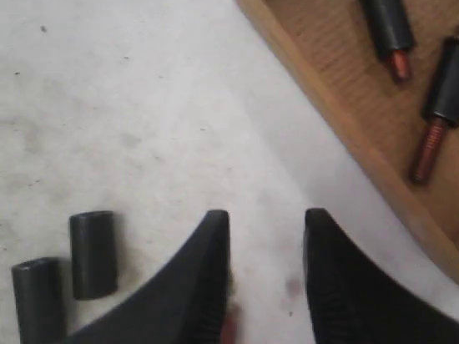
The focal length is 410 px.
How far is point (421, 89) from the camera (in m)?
0.20
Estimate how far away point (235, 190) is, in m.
0.19
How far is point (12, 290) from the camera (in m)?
0.18
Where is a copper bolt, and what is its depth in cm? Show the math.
Pixel: (436, 129)
Opposite edges: (416, 184), (441, 118)
Apparent size = √((441 − 416)² + (184 − 118)²) = 71 px
Actual size ≈ 3.1 cm
Depth = focal length × actual size ÷ apparent size = 410 × 3.1 ÷ 71 = 17.9 cm
